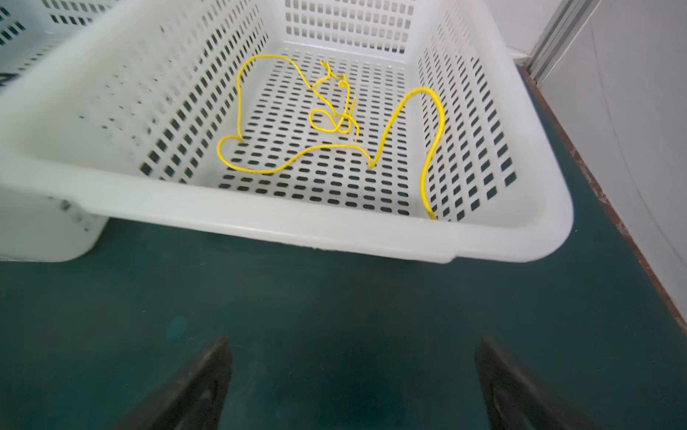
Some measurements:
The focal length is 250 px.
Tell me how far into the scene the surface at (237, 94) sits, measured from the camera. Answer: 0.260 m
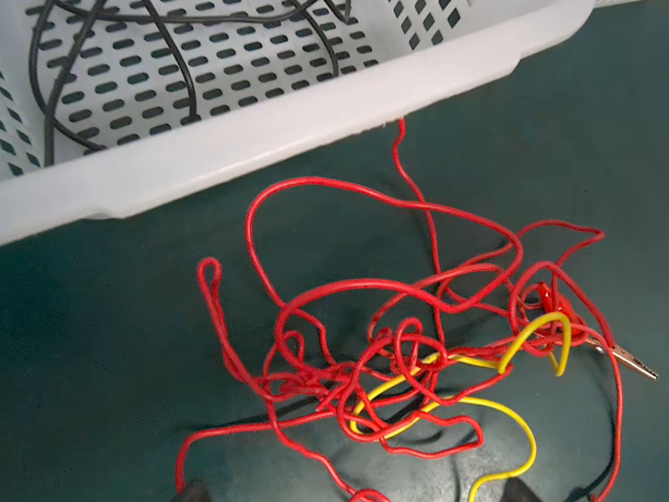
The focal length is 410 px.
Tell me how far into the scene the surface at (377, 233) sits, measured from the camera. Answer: 0.232 m
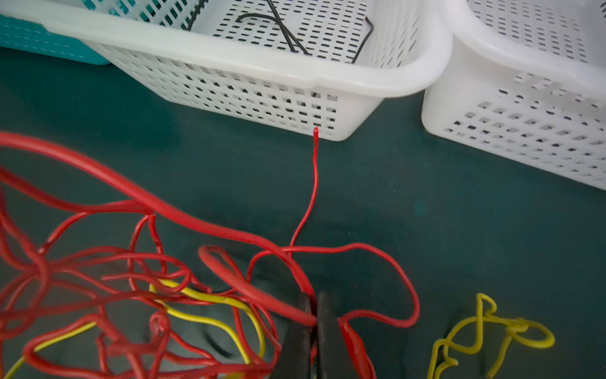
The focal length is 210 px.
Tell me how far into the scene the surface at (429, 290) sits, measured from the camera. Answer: 0.159 m
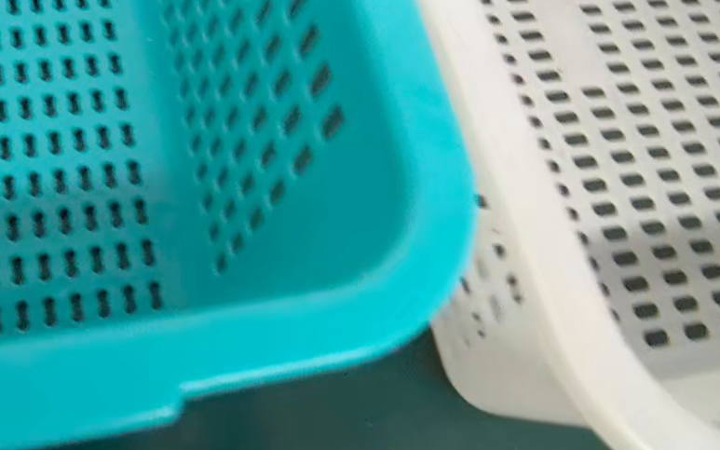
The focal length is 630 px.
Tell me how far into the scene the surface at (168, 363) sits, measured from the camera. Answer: 0.094 m
